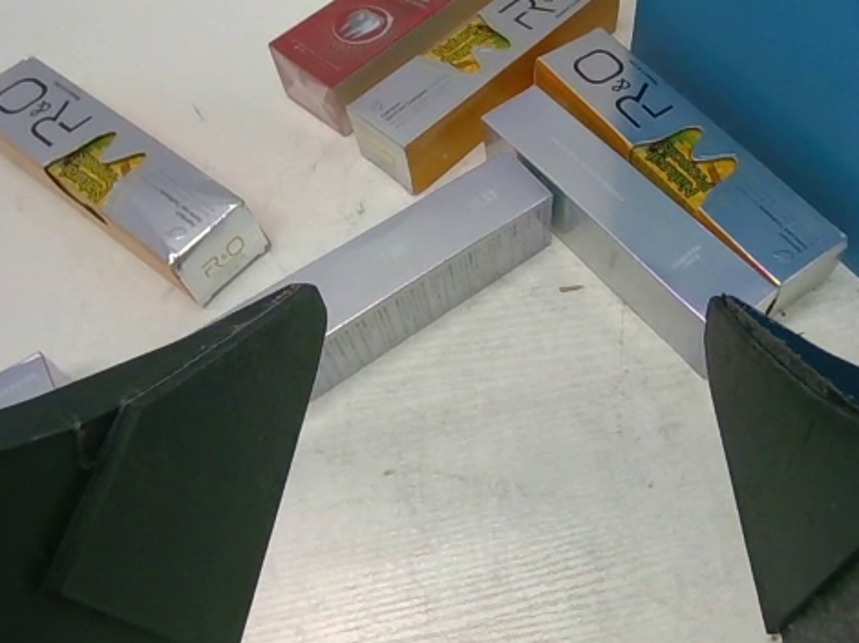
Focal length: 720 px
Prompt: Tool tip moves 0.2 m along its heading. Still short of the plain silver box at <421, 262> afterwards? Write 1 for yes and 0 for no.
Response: 0

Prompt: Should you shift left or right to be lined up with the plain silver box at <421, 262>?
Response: left

